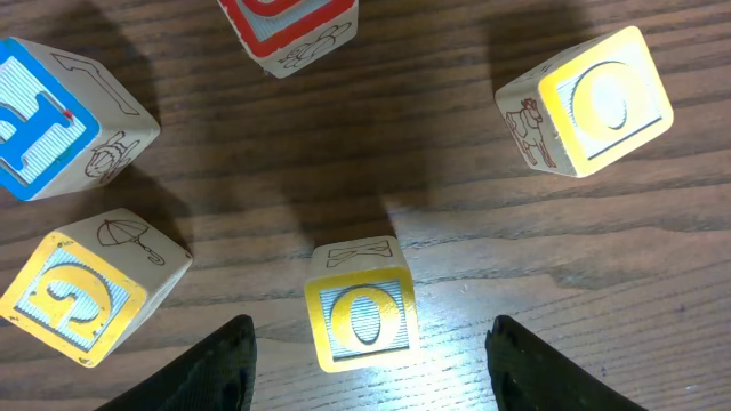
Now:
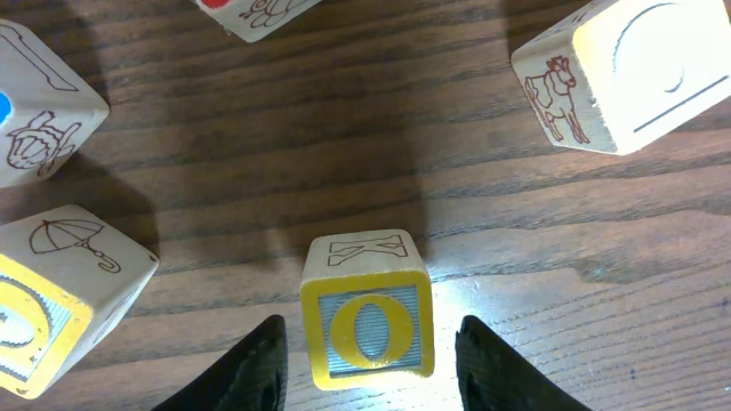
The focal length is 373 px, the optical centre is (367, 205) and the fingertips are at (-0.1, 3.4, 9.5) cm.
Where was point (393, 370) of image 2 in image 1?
[385, 353]
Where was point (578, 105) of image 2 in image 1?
[545, 137]
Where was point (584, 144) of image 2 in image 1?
[552, 168]
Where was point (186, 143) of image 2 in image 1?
[222, 159]
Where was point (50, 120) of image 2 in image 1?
[121, 138]
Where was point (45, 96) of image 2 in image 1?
[120, 119]
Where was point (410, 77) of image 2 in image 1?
[411, 109]
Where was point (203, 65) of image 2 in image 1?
[240, 96]
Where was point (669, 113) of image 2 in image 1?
[616, 145]
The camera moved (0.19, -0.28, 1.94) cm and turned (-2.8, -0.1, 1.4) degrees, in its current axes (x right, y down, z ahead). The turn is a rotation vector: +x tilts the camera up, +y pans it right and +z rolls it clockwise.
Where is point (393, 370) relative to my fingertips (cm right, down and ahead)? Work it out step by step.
Same point in image 1: (385, 353)
Lens distortion: small
Corrected for the turn = (385, 353) rotated by (2.8, 0.1, -1.4) degrees = (389, 332)
Shift in y = 332 − 370 = -38 px
Pixels from centre = 332 − 205 = 127 px
Depth = (focal length × move down − pixels from centre × move ahead) ÷ shift = (373 × (-0.28) − 127 × 1.94) ÷ (-38) = (-104.44 − 246.38) ÷ (-38) = -350.82 ÷ (-38) = 9.2 cm
Right of the camera = (x − centre x) × depth ÷ focal length = (393 − 367) × 9.2 ÷ 373 = 0.6 cm
Down from the camera = (y − centre y) × depth ÷ focal length = (370 − 205) × 9.2 ÷ 373 = 4.1 cm
Offset = (right, down, depth) − fingertips = (0.6, 4.1, 9.2) − (-0.1, 3.4, 9.5) = (0.7, 0.7, -0.3) cm
Between the fingers? yes
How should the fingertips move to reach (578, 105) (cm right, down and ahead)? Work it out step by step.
Same point in image 1: (545, 137)
Lens distortion: small
Corrected for the turn = (545, 137) rotated by (2.8, 0.1, -1.4) degrees = (546, 114)
Shift in x = 546 − 578 = -32 px
Pixels from centre = 546 − 367 = 179 px
Depth = (focal length × move right − pixels from centre × move ahead) ÷ shift = (373 × 0.19 − 179 × 1.94) ÷ (-32) = (70.87 − 347.26) ÷ (-32) = -276.39 ÷ (-32) = 8.6 cm
Right of the camera = (x − centre x) × depth ÷ focal length = (578 − 367) × 8.6 ÷ 373 = 4.9 cm
Down from the camera = (y − centre y) × depth ÷ focal length = (105 − 205) × 8.6 ÷ 373 = -2.3 cm
Offset = (right, down, depth) − fingertips = (4.9, -2.3, 8.6) − (-0.1, 3.4, 9.5) = (5.0, -5.7, -0.9) cm
Between the fingers? no
